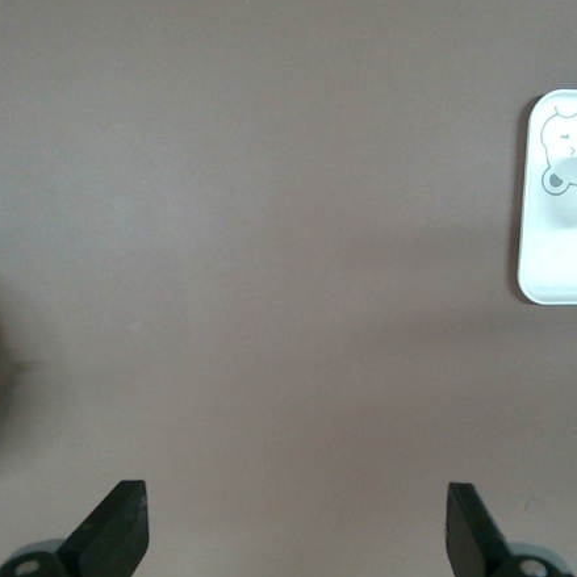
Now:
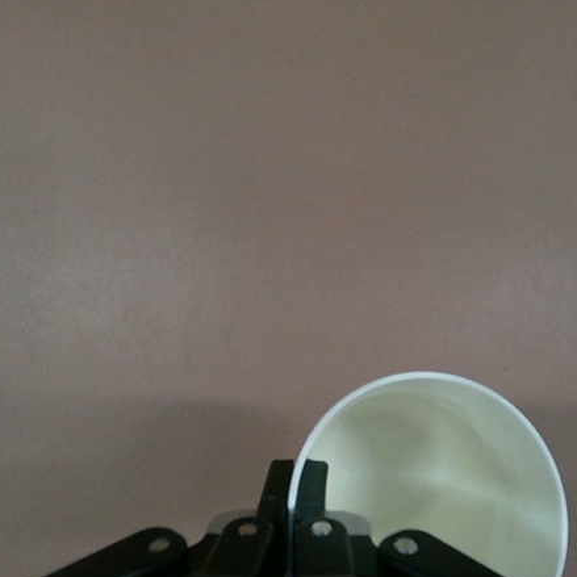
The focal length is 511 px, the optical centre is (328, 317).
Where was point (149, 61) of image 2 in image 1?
[215, 155]
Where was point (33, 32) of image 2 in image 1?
[142, 148]
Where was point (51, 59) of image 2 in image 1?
[157, 164]
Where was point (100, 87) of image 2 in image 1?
[189, 177]
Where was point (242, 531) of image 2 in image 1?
on the gripper
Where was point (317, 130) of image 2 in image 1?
[324, 184]
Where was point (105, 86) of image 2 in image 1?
[192, 175]
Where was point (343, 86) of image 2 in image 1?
[337, 151]
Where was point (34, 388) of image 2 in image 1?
[189, 357]
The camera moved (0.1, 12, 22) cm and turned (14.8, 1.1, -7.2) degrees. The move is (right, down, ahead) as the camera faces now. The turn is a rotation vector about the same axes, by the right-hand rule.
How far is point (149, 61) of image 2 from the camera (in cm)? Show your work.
Same point in image 1: (215, 155)
Lens distortion: small
Corrected for the turn = (215, 155) rotated by (-14.8, -1.1, 7.2) degrees = (223, 279)
Disparity in y = 279 - 61 = 218 px
Pixels from centre = 279 - 317 = -38 px
Depth = (focal length * move down - pixels from centre * move ahead) / disparity = (511 * 12 - (-38) * 22) / 218 = (6132 - (-836)) / 218 = 6968 / 218 = 32.0 cm
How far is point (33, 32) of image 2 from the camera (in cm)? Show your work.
Same point in image 1: (142, 148)
Lens distortion: small
Corrected for the turn = (142, 148) rotated by (-14.8, -1.1, 7.2) degrees = (155, 264)
Disparity in y = 264 - 32 = 232 px
Pixels from centre = 264 - 317 = -53 px
Depth = (focal length * move down - pixels from centre * move ahead) / disparity = (511 * 12 - (-53) * 22) / 232 = (6132 - (-1166)) / 232 = 7298 / 232 = 31.5 cm
